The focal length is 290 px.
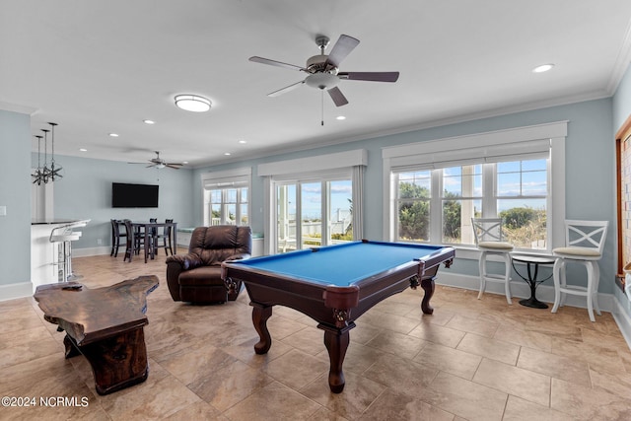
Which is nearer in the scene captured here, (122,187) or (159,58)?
(159,58)

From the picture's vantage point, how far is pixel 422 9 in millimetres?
2143

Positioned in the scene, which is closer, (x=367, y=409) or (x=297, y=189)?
(x=367, y=409)

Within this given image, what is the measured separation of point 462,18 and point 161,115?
4.21 metres

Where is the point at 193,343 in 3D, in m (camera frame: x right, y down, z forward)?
(-1.14, 1.25, 2.75)

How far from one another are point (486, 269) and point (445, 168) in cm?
170

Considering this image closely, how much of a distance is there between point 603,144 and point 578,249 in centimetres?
141

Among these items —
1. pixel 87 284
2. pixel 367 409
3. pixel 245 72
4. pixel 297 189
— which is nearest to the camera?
pixel 367 409

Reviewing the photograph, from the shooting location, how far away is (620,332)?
293 centimetres

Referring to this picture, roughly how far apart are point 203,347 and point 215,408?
0.91 m

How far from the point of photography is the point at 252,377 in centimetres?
219

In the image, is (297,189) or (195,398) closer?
(195,398)

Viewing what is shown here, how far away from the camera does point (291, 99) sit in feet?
12.7

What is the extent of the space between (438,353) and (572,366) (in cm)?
100

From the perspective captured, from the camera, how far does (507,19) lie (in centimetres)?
226

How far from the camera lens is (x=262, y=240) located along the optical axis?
746 centimetres

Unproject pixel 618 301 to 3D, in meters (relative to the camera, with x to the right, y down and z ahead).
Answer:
(3.38, 1.01, 3.28)

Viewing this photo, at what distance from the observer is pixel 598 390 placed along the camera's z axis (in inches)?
80.0

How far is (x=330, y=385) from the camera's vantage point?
201cm

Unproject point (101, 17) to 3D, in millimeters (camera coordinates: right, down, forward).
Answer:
(-1604, -1446, 2197)

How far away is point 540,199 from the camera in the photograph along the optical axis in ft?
13.5

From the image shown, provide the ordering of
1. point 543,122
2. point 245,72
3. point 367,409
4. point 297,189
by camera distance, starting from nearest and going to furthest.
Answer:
point 367,409 → point 245,72 → point 543,122 → point 297,189

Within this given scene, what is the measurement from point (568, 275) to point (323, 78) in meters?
4.04
